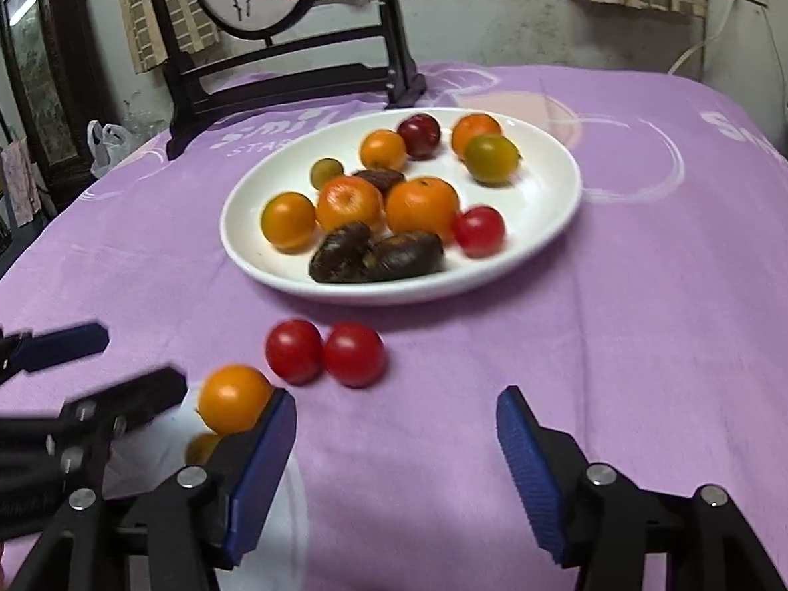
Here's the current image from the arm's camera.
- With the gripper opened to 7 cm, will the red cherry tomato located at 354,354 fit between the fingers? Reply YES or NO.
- YES
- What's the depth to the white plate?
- 26.5 cm
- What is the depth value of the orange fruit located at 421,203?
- 23.2 cm
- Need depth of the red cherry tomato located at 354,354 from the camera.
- 18.4 cm
